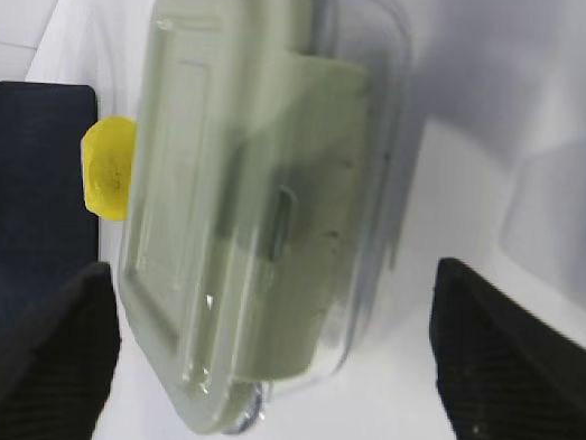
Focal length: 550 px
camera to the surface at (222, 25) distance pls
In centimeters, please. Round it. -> 14cm.
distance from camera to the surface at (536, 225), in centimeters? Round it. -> 13cm.
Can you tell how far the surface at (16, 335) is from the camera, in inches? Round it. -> 3in.
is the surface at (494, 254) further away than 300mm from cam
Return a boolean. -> False
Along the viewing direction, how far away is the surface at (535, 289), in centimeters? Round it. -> 13cm.
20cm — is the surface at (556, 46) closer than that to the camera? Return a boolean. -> True
